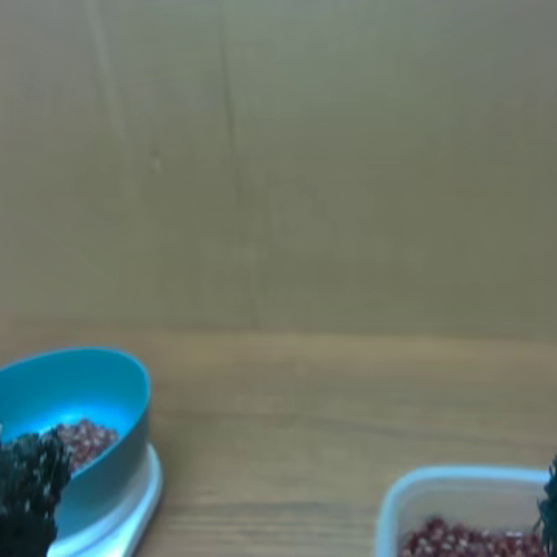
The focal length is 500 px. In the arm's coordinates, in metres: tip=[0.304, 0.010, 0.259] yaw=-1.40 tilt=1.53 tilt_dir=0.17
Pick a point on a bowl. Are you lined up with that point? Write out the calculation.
Bowl: pixel (75, 384)
Going straight down, the gripper lands: below the image
Error right in the image ≈ -0.224 m
Error up in the image ≈ 0.281 m
Image right, in the arm's axes = (cos(yaw), sin(yaw)) = (cos(-1.40), sin(-1.40)) = (0.170, -0.985)
Image up, in the arm's axes = (-sin(yaw), cos(yaw)) = (0.985, 0.170)
Move = error right · image right + error up · image up = -0.224 · (0.170, -0.985) + 0.281 · (0.985, 0.170) = (0.239, 0.268) m
Target = tip + move = (0.304, 0.010) + (0.239, 0.268) = (0.543, 0.278) m
Distance to move = √(0.239² + 0.268²) = 0.359 m
Lined up (within 0.02 m)? 0.359 ≥ 0.02, so no
